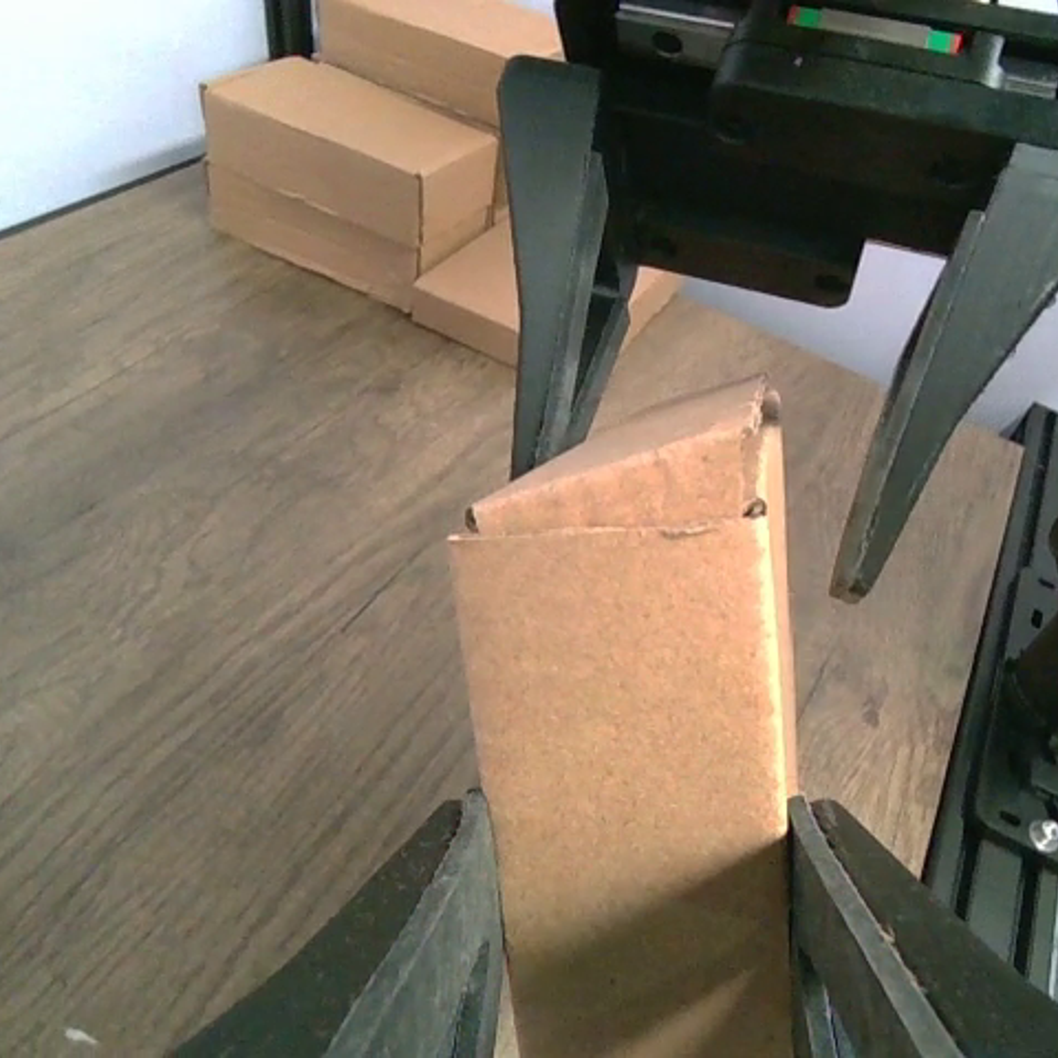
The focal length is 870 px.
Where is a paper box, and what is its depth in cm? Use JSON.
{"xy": [307, 131], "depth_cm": 57.1}
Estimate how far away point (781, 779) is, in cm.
8.4
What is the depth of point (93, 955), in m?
0.31
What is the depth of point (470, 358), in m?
0.60
